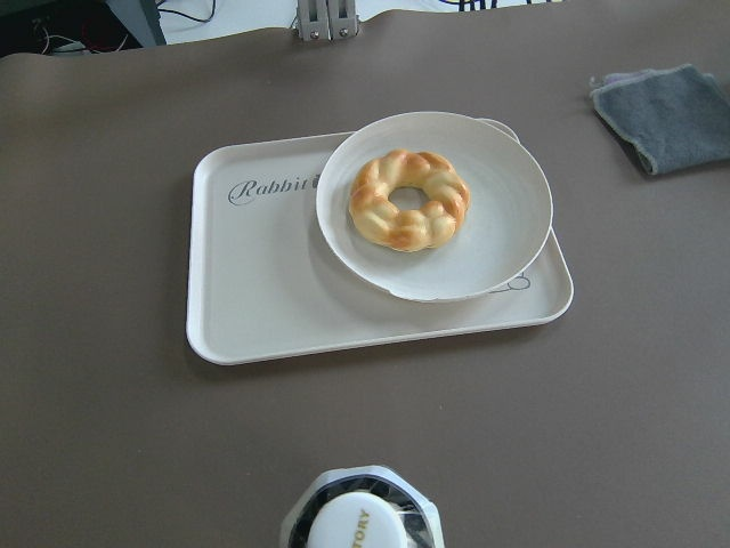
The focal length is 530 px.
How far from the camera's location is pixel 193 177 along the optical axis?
0.506 meters

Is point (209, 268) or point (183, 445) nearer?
point (183, 445)

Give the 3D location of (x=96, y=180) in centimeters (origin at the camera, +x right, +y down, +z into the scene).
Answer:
(-25.7, -9.2, 50.6)

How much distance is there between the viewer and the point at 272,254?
459 mm

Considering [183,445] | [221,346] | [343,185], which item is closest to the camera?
[183,445]

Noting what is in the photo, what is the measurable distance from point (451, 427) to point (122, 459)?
0.234 metres

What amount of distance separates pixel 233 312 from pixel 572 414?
27.1 centimetres

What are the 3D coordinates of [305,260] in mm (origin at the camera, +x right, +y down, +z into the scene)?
(-52, -14, 455)

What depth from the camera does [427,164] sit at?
0.470 meters

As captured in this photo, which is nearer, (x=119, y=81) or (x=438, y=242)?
(x=438, y=242)

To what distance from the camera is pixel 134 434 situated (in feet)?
1.257

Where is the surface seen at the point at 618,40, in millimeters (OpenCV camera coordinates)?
(284, -266, 594)

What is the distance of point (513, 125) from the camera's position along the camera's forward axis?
532mm

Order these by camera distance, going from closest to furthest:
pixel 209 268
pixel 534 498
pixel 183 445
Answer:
pixel 534 498 → pixel 183 445 → pixel 209 268

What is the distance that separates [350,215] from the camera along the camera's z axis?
0.470m

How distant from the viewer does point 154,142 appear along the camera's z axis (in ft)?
1.741

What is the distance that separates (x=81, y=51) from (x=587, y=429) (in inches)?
29.97

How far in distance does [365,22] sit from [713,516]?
577 millimetres

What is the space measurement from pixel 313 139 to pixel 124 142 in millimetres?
191

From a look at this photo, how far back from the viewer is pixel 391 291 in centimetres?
41.5

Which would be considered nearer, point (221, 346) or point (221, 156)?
point (221, 346)

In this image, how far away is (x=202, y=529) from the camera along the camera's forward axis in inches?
13.81

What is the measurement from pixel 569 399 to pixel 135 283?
0.359 meters
